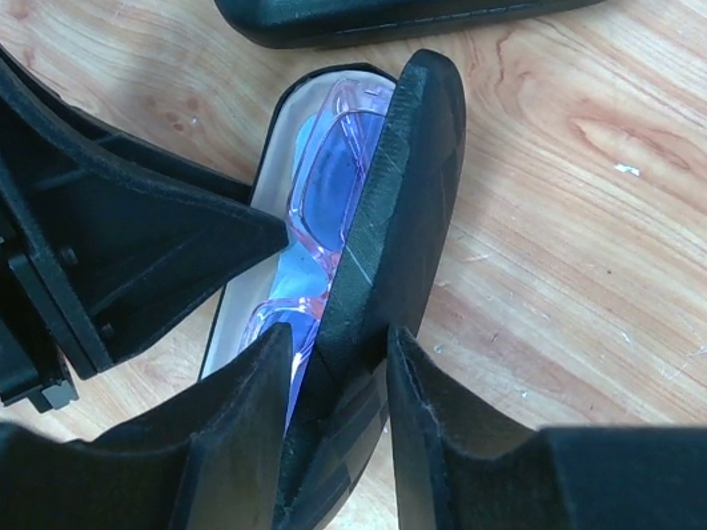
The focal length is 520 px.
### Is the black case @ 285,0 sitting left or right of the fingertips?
left

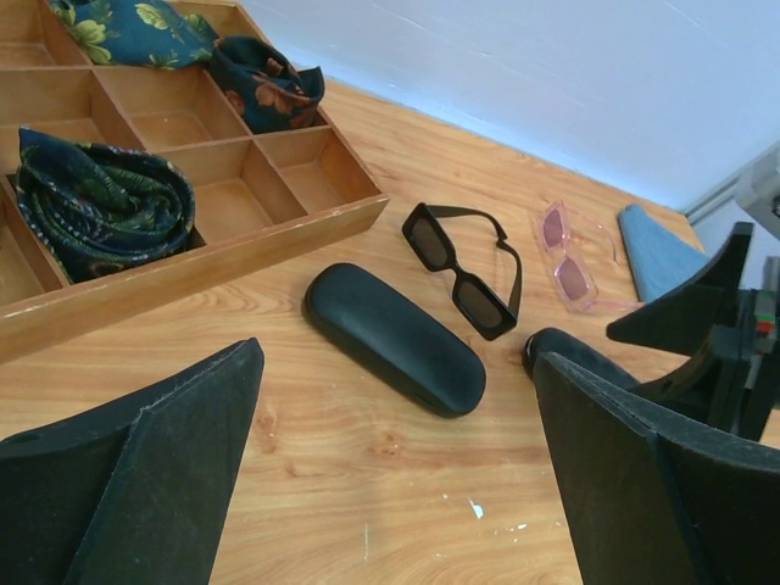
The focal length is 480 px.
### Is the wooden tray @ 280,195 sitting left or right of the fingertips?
left

